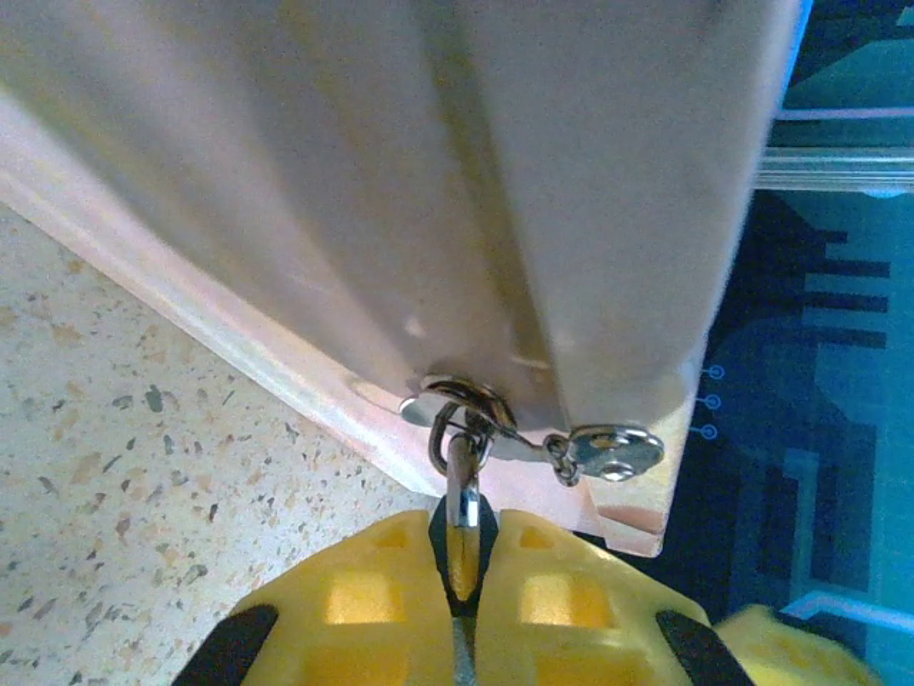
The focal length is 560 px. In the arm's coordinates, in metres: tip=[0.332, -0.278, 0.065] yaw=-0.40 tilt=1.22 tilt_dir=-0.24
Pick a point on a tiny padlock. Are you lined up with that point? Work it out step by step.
Tiny padlock: pixel (466, 550)
Going straight down, the gripper lands at: (214, 482)
Error right in the image ≈ -0.013 m, ignoring height (the point only appears right of the landing spot because of the viewpoint)
Error up in the image ≈ 0.011 m, ignoring height (the point only appears below the landing spot because of the viewpoint)
Image right, in the arm's axes = (cos(yaw), sin(yaw)) = (cos(-0.40), sin(-0.40)) = (0.921, -0.389)
Image up, in the arm's axes = (-sin(yaw), cos(yaw)) = (0.389, 0.921)
Move = error right × image right + error up × image up = -0.013 × (0.921, -0.389) + 0.011 × (0.389, 0.921) = (-0.008, 0.015) m
New position = tip + move = (0.332, -0.278) + (-0.008, 0.015) = (0.324, -0.263) m
Length of the move = √((-0.008)² + 0.015²) = 0.017 m
Lined up (within 0.02 m)? 0.017 < 0.02, so yes
